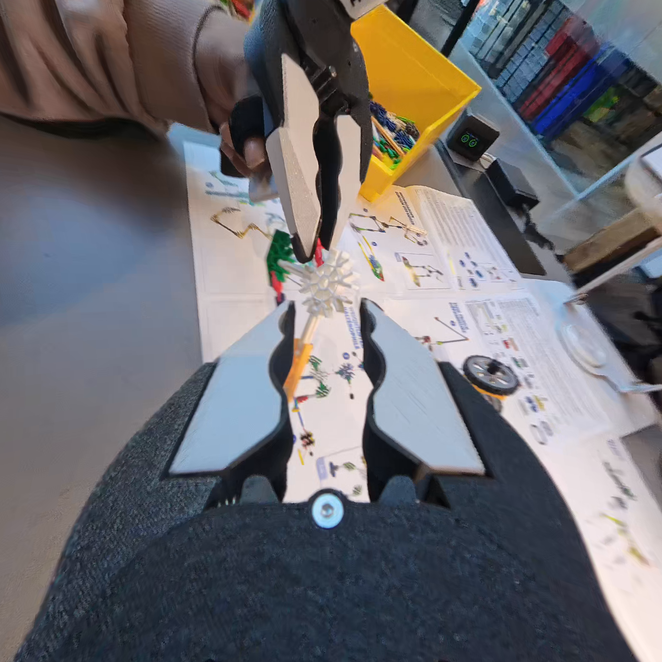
How far away does the spot at pixel (475, 474) sit from the point where this was shot, in millimetres? Tell me briefly. -> Approximately 62 mm.
Tell me how far into the scene the spot at pixel (489, 92) sits, measured from the camera. Measure in millimetres. Tell me briefly. -> Approximately 3897 mm.
The spot at pixel (652, 195) — depth, in millimetres? Tell me briefly. -> The camera is 286 mm from the spot at pixel (652, 195).
Between the spot at pixel (660, 660) and the spot at pixel (645, 204), which is further from where the shot was taken? Tell me briefly. -> I think the spot at pixel (645, 204).
